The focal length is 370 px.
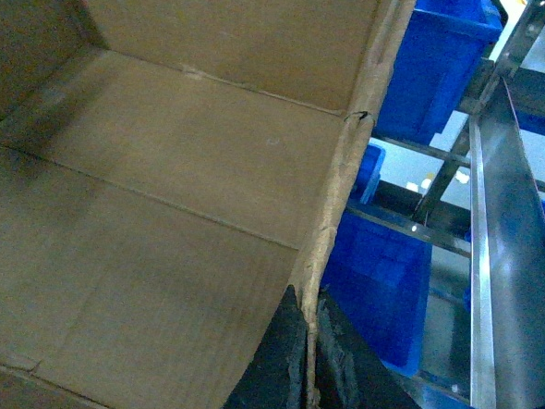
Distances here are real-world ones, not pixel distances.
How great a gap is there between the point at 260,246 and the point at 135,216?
10.5 cm

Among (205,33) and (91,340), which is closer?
(91,340)

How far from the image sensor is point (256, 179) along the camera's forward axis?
0.32 metres

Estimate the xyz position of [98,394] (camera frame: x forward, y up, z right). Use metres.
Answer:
(0.232, -0.121, -0.111)

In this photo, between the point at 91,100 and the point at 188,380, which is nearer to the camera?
the point at 188,380

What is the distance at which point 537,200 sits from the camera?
394mm

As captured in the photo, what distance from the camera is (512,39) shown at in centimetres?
70.9

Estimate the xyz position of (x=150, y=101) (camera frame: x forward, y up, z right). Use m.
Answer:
(0.362, 0.101, -0.120)

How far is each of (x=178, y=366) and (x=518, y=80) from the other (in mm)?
821

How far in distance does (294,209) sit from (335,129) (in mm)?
93

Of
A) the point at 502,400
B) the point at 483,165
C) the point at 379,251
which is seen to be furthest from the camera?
the point at 379,251

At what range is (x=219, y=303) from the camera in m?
0.27

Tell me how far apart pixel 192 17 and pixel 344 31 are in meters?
0.13

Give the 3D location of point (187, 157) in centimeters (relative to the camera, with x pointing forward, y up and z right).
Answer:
(33.1, 4.1, -7.6)

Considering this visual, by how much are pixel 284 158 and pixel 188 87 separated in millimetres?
128

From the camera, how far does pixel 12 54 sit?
0.33 metres

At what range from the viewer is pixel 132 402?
231mm

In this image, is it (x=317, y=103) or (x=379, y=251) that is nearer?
(x=317, y=103)

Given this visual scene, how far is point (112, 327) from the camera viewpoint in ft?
0.84

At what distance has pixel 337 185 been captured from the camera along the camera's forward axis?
110mm

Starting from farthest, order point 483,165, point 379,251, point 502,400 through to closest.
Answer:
point 379,251, point 483,165, point 502,400

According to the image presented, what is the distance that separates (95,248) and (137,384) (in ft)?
0.35

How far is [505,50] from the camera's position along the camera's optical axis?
0.72 m
